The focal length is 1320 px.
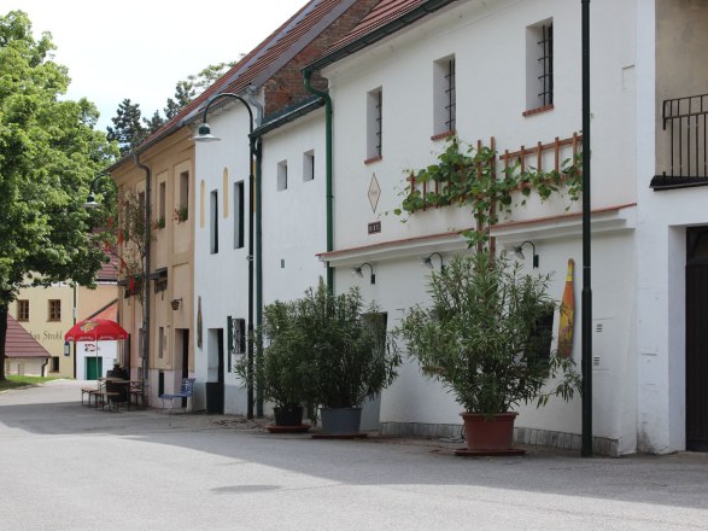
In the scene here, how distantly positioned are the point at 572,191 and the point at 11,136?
24128mm

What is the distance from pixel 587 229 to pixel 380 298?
826cm

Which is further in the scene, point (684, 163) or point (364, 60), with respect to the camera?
point (364, 60)

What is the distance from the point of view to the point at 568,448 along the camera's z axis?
1779cm

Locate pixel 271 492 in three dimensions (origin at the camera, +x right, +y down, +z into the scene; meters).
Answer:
(-0.79, 2.19, 12.71)

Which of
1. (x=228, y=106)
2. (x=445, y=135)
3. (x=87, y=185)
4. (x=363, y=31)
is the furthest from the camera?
(x=87, y=185)

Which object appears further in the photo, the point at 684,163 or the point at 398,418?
the point at 398,418

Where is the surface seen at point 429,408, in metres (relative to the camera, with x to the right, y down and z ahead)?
(1.27, 2.39, 22.09)

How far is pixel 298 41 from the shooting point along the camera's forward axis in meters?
32.1

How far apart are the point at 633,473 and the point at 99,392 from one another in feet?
96.0

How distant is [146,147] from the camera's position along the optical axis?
136 ft

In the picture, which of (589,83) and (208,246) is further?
(208,246)

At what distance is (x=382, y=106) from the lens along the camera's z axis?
2445 cm

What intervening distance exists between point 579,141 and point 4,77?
27.8 metres

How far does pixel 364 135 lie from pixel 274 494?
13.4 meters

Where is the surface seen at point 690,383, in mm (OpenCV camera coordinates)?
(4134, 1445, 16202)

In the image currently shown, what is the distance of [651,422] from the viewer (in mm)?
16297

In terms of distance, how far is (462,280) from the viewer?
17.8 metres

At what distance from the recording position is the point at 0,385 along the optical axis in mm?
55405

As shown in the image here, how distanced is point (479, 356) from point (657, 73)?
4.23 m

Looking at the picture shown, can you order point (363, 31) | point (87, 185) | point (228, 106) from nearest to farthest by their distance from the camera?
point (363, 31) → point (228, 106) → point (87, 185)

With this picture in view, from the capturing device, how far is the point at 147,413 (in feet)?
121

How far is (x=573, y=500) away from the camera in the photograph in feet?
37.3
